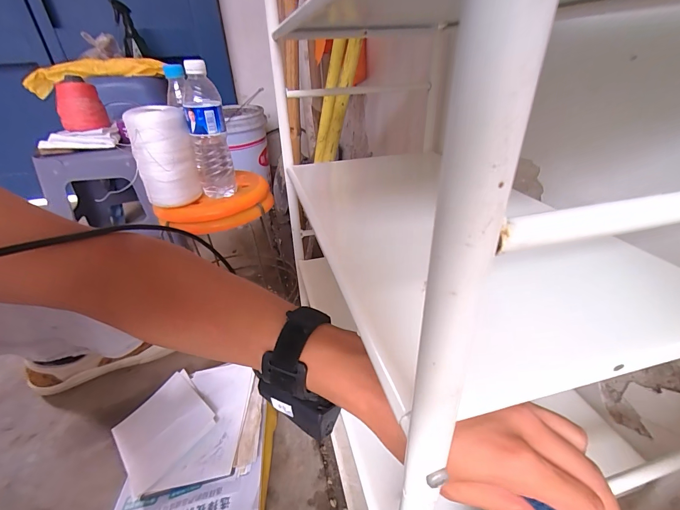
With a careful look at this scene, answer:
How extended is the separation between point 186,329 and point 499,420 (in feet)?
0.735

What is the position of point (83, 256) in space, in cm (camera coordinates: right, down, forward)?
(-18.6, 0.1, 24.1)

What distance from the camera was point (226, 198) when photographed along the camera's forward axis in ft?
2.087

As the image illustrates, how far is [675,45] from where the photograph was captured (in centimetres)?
23.6

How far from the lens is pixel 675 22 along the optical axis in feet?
0.746

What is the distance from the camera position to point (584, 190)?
32.9 cm

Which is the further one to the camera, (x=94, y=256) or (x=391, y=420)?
(x=94, y=256)

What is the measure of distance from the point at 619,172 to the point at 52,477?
2.634 feet

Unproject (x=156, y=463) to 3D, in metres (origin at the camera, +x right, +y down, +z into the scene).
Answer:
(-0.255, 0.289, 0.463)

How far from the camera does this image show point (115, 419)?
1.850 ft

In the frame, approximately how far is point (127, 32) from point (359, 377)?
1.456 meters

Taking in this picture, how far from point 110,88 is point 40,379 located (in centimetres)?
89.2

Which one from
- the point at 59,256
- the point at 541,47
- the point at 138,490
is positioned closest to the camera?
the point at 541,47

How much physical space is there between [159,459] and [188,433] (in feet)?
0.157

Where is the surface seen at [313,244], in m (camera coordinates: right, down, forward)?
(-0.062, -0.025, 0.789)

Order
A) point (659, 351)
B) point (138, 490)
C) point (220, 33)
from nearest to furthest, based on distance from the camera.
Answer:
point (659, 351), point (138, 490), point (220, 33)

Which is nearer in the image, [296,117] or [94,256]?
[94,256]

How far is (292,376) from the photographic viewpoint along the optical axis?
23.5 centimetres

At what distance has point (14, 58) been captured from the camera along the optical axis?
1205 mm

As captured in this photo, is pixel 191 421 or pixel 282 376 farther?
pixel 191 421

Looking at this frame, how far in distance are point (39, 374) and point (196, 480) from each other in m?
0.387

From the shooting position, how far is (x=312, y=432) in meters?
0.268

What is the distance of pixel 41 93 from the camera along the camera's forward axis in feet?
3.422
